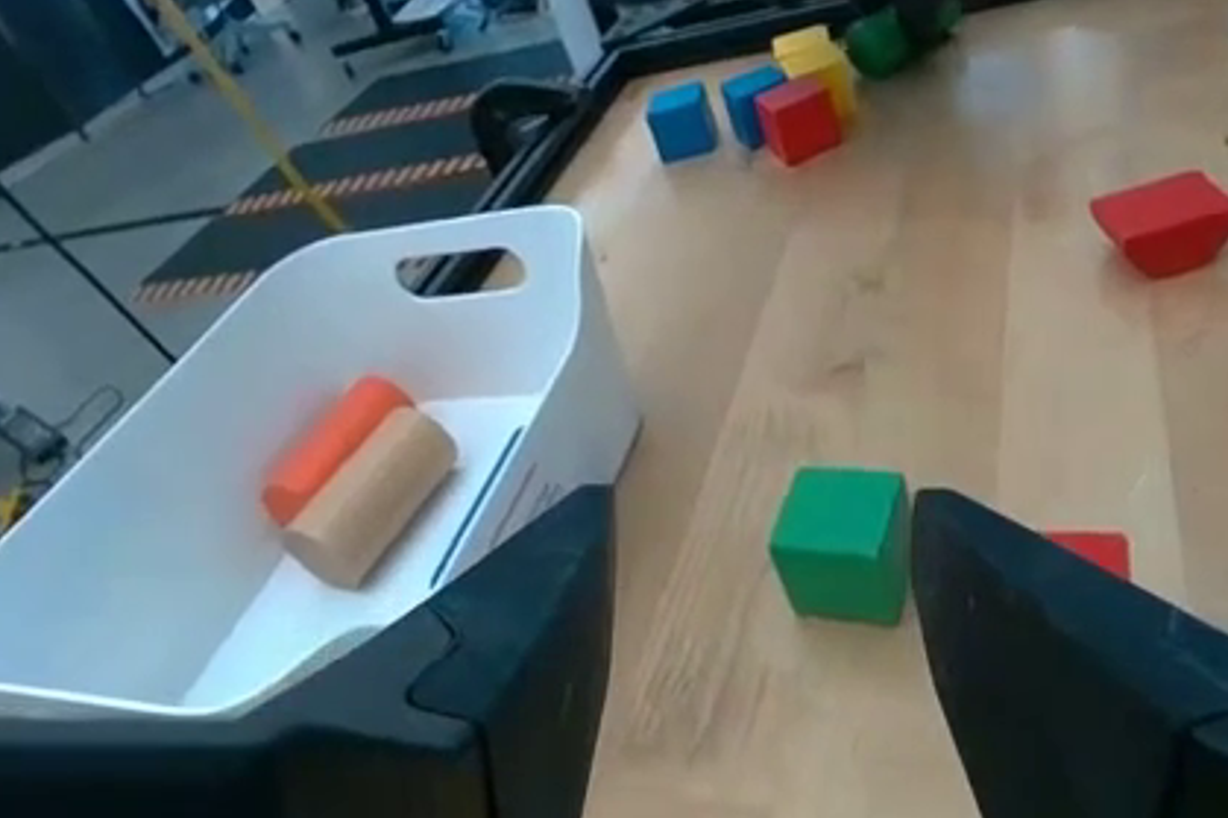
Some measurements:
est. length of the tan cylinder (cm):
6.6
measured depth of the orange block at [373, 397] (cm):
36.1
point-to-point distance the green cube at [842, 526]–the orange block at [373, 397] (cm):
19.9
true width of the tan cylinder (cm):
2.9
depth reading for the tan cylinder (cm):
31.5
